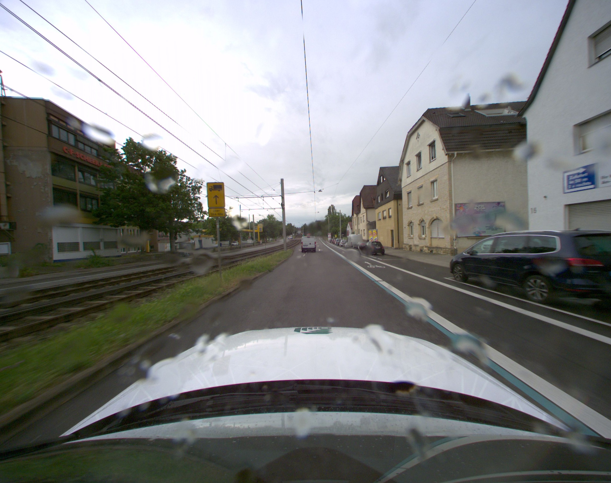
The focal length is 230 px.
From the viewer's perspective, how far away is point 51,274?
661 inches

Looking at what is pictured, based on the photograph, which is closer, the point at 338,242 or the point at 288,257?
the point at 288,257

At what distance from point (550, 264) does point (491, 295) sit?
4.74ft

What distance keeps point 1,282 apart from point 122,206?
46.2 feet

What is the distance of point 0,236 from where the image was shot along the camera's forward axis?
2169 cm

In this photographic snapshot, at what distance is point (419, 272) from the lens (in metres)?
10.8

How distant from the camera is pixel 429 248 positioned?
2095 centimetres

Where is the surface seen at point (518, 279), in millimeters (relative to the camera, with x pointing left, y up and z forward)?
(-5447, -1020, 5965)

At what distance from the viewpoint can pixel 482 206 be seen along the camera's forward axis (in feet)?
56.9

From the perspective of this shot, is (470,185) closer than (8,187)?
Yes

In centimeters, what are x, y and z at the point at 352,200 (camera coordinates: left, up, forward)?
(-1222, 1109, 6502)

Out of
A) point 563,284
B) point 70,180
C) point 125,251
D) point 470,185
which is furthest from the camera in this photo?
point 125,251

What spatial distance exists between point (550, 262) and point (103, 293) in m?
12.4

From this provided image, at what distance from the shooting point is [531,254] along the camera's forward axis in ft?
18.4

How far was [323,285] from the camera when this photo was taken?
25.7 ft

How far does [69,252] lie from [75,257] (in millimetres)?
968

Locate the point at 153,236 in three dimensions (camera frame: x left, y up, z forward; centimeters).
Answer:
(3229, 67, 4721)

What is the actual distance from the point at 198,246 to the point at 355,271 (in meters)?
52.6

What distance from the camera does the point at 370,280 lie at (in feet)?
29.1

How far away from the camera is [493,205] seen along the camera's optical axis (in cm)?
1730

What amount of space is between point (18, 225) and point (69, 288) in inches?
886

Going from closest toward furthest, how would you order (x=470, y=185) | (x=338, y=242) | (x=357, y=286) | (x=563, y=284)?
1. (x=563, y=284)
2. (x=357, y=286)
3. (x=470, y=185)
4. (x=338, y=242)

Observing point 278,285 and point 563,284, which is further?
point 278,285
